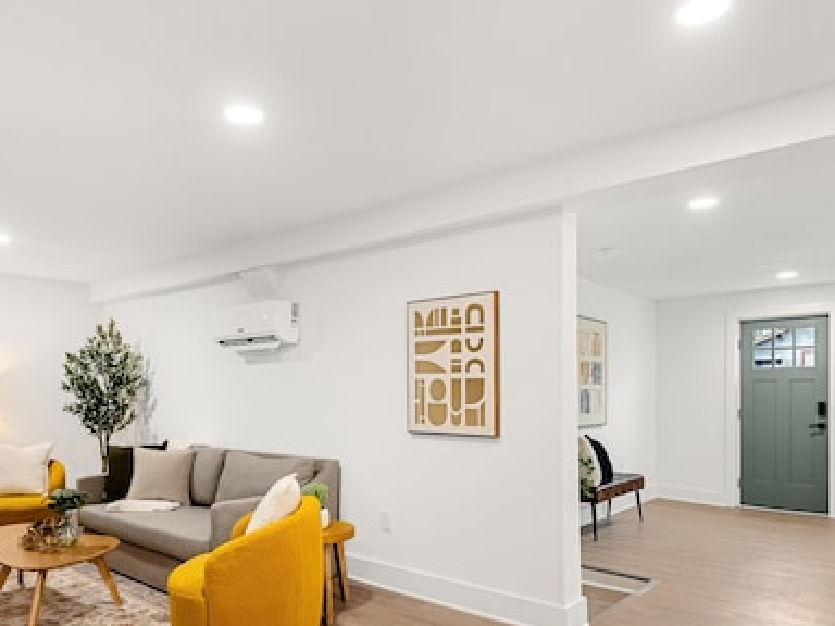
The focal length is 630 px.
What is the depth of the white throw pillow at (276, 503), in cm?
302.0
